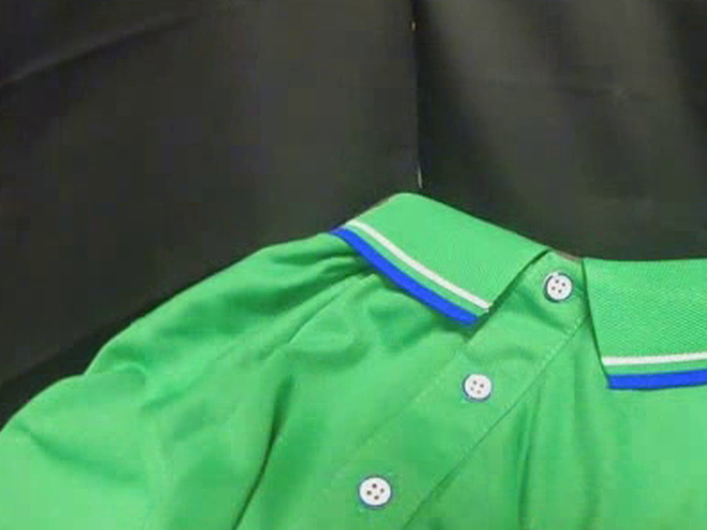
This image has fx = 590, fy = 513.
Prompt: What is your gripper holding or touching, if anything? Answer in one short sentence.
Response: Your gripper isn't visible in this photo, so it can't be seen holding or touching anything.

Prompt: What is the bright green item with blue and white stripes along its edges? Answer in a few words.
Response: A polo shirt

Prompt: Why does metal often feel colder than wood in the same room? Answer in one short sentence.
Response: Metal conducts heat away from the skin faster than wood does.

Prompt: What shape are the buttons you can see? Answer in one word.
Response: Round

Prompt: Could you estimate how far pixel 496,432 is from the camera? Say it as you would aloud.
Response: Seventeen centimetres

